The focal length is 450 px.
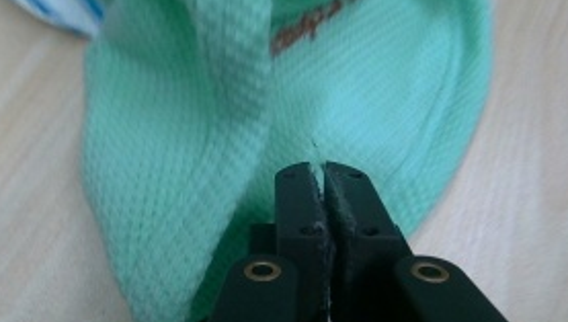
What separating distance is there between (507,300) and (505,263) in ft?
0.033

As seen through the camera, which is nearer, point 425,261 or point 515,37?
point 425,261

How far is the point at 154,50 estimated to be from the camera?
0.098 metres

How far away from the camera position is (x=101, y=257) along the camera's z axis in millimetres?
113

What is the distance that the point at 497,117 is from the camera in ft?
0.465

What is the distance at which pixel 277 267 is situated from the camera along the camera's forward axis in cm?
7.1

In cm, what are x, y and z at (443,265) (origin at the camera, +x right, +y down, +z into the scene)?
(2.6, 1.7, 7.1)

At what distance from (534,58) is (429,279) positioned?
118 mm

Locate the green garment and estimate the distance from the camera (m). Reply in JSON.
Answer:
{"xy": [183, 132], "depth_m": 0.094}

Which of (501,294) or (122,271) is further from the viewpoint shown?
(501,294)

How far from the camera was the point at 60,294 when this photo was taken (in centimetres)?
10.8

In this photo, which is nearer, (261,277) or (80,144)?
(261,277)

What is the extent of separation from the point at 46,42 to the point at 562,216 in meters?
0.163

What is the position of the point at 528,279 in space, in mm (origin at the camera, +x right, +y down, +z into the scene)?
(68, 33, 123)

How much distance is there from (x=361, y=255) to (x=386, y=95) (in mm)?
76

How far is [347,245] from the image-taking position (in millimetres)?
75

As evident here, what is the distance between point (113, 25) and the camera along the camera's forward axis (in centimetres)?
10.3

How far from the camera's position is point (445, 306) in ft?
0.199
